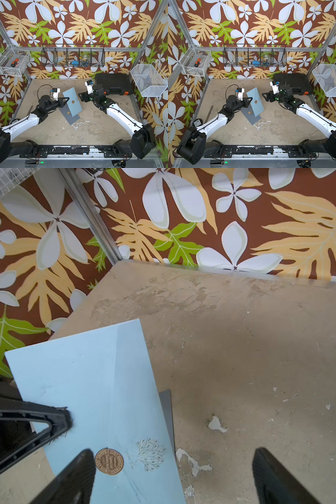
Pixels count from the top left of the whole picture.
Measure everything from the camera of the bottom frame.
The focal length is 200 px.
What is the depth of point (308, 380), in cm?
32.1
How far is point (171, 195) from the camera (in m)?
0.478
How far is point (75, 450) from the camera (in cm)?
17.4
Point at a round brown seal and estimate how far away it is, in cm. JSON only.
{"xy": [109, 461], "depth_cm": 17.5}
